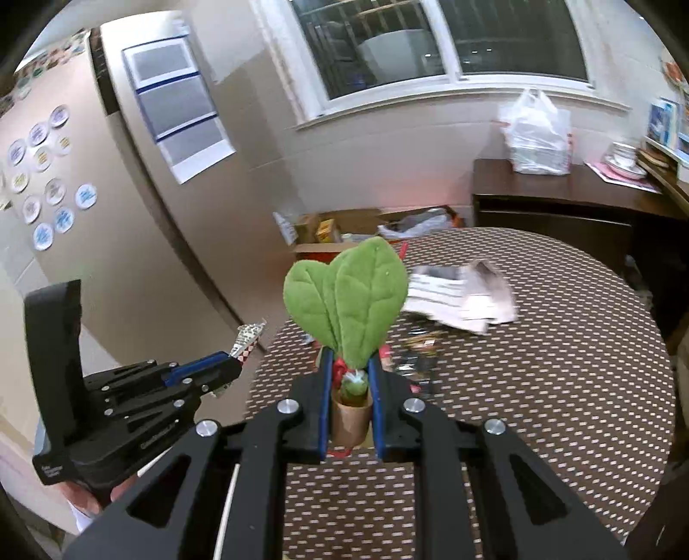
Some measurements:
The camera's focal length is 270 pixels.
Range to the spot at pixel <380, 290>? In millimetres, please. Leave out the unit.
103
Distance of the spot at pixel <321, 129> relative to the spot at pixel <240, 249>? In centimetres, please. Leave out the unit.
72.2
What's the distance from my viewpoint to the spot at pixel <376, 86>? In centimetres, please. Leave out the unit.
103.0
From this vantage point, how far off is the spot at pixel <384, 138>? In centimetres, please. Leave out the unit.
107.0
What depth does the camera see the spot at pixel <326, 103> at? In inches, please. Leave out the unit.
45.2
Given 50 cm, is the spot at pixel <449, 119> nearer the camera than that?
No
